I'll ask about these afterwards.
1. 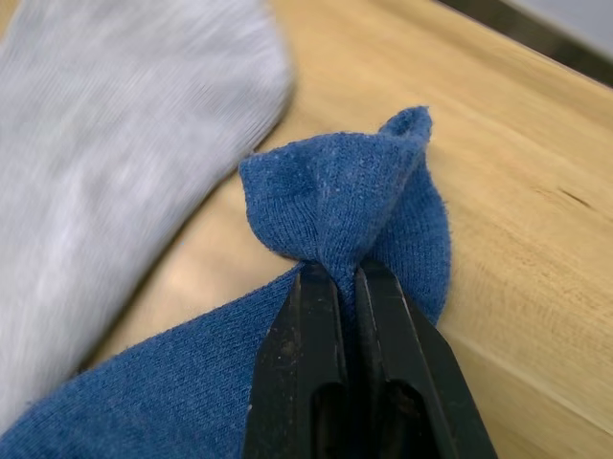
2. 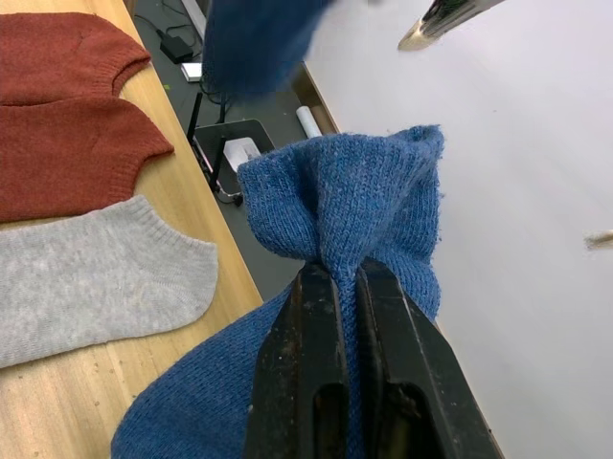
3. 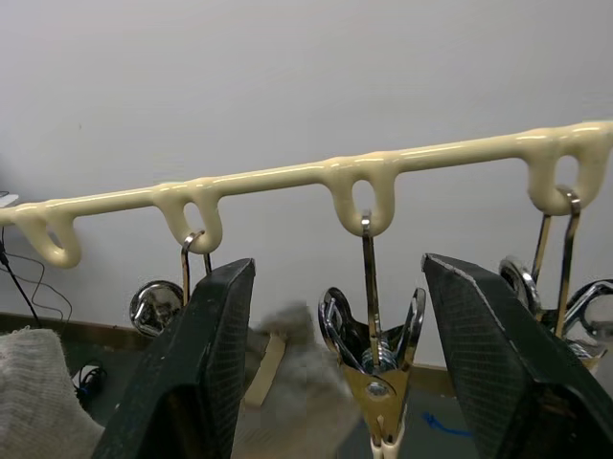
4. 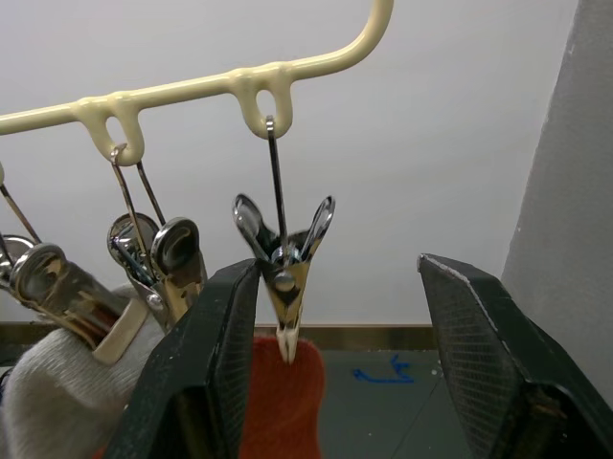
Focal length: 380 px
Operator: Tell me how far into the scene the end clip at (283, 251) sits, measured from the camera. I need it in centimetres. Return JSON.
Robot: {"value_cm": 11.0}
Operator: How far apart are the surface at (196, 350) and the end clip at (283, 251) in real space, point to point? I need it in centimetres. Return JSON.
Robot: {"value_cm": 4.9}
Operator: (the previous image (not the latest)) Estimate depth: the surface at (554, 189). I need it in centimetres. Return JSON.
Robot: {"value_cm": 11.3}
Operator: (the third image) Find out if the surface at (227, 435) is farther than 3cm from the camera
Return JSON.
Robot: {"value": true}
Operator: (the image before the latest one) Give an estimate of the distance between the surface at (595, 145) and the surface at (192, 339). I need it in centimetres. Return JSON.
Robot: {"value_cm": 11.7}
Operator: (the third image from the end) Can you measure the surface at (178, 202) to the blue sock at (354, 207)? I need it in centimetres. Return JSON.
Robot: {"value_cm": 21.7}
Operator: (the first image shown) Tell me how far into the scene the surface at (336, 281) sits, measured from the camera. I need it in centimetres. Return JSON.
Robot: {"value_cm": 8.6}
